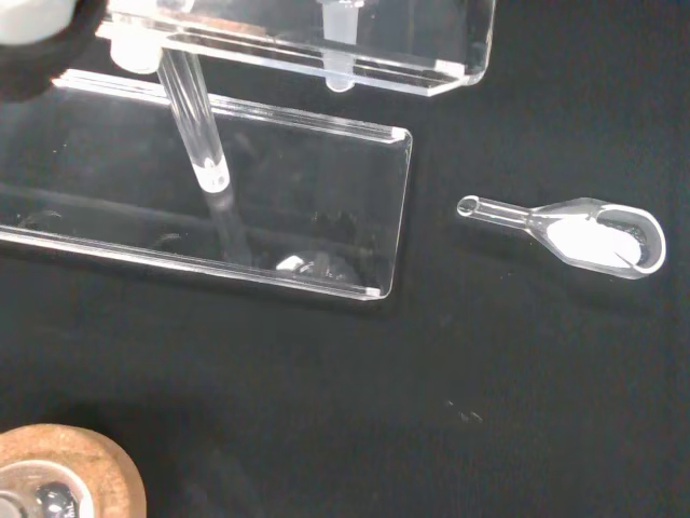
<question>Depth to the surface at [264, 60], please.</question>
<answer>16.8 cm.</answer>
<question>Report the depth value at the scoop near [589, 233].</question>
<answer>34.0 cm.</answer>
<question>Depth of the surface at [467, 81] from the viewer?</question>
<answer>16.3 cm.</answer>
<question>The surface at [154, 300] — depth?</question>
<answer>32.6 cm.</answer>
<question>What's the depth of the surface at [644, 101] in this frame?</question>
<answer>37.8 cm.</answer>
<question>For this image, determine the depth of the surface at [249, 164].</question>
<answer>34.9 cm.</answer>
